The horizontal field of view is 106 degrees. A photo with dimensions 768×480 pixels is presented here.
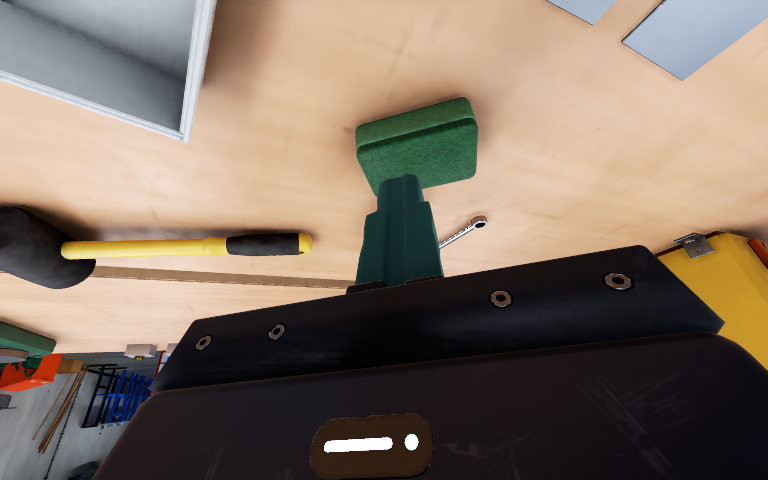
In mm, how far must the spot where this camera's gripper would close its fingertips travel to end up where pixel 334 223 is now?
232

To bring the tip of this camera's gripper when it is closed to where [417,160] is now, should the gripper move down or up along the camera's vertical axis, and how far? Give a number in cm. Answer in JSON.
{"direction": "up", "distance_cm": 4.1}

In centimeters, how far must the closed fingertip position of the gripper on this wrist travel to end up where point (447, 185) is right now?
18.5

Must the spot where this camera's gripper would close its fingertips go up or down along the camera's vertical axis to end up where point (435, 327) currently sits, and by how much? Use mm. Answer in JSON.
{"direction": "down", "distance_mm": 41}

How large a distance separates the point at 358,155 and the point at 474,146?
92 millimetres

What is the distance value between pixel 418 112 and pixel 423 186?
0.07 meters

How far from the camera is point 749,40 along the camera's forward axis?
0.672ft

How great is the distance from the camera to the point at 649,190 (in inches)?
14.40

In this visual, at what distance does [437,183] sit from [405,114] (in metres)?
0.07

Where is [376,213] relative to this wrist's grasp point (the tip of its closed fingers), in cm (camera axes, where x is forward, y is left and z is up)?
(-2.9, 1.3, -1.3)

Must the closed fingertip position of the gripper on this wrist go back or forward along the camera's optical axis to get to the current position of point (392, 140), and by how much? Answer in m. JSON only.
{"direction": "forward", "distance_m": 0.069}

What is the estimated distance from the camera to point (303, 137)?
0.25 m

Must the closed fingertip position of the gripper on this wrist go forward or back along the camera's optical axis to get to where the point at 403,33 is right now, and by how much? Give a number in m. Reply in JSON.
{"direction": "forward", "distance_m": 0.031}

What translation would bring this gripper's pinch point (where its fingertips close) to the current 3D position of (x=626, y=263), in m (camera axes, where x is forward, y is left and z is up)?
(-0.095, -0.037, -0.029)

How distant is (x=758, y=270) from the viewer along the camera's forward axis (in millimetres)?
456

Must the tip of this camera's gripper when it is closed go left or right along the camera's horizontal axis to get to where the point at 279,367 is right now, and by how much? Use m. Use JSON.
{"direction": "left", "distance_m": 0.031}

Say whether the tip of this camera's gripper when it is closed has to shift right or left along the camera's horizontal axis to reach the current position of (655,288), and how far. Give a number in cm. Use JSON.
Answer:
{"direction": "right", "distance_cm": 3.8}

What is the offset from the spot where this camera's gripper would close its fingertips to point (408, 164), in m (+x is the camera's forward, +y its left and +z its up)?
(0.089, -0.011, 0.039)

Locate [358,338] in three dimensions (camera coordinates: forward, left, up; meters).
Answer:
(0.060, 0.005, -0.020)

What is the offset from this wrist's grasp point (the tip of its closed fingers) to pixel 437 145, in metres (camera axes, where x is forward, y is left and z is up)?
(0.073, -0.032, 0.049)
